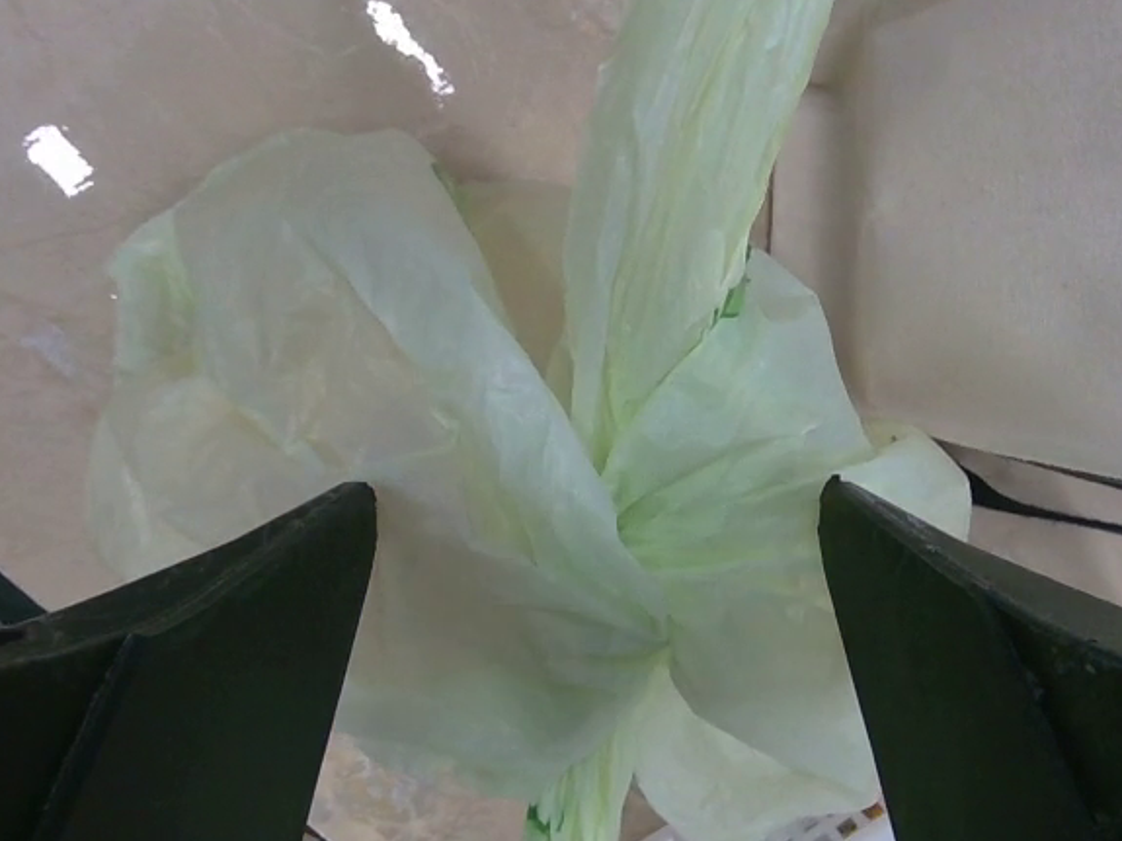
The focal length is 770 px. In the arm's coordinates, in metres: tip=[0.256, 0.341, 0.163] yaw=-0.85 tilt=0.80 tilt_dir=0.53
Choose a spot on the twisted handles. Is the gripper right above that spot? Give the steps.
Twisted handles: pixel (703, 116)
Going straight down, the gripper lands at: (593, 492)
Offset right in the picture ≈ 0.016 m
Offset up in the picture ≈ 0.068 m
Picture right, in the arm's axes = (cos(yaw), sin(yaw)) = (cos(-0.85), sin(-0.85)) = (0.660, -0.751)
Picture up, in the arm's axes = (-sin(yaw), cos(yaw)) = (0.751, 0.660)
Move = offset right · picture right + offset up · picture up = 0.016 · (0.660, -0.751) + 0.068 · (0.751, 0.660) = (0.062, 0.033) m
Goal = tip + move = (0.256, 0.341) + (0.062, 0.033) = (0.318, 0.374) m
Length of the move = √(0.062² + 0.033²) = 0.070 m
Lined up (within 0.02 m)? 0.070 ≥ 0.02, so no
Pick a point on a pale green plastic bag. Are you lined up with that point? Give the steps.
Pale green plastic bag: pixel (352, 371)
Going straight down, the gripper lands at: (593, 492)
Offset right in the picture ≈ -0.046 m
Offset up in the picture ≈ 0.023 m
Picture right, in the arm's axes = (cos(yaw), sin(yaw)) = (cos(-0.85), sin(-0.85)) = (0.660, -0.751)
Picture up, in the arm's axes = (-sin(yaw), cos(yaw)) = (0.751, 0.660)
Move = offset right · picture right + offset up · picture up = -0.046 · (0.660, -0.751) + 0.023 · (0.751, 0.660) = (-0.013, 0.050) m
Goal = tip + move = (0.256, 0.341) + (-0.013, 0.050) = (0.243, 0.391) m
Length of the move = √((-0.013)² + 0.050²) = 0.052 m
Lined up (within 0.02 m)? 0.052 ≥ 0.02, so no
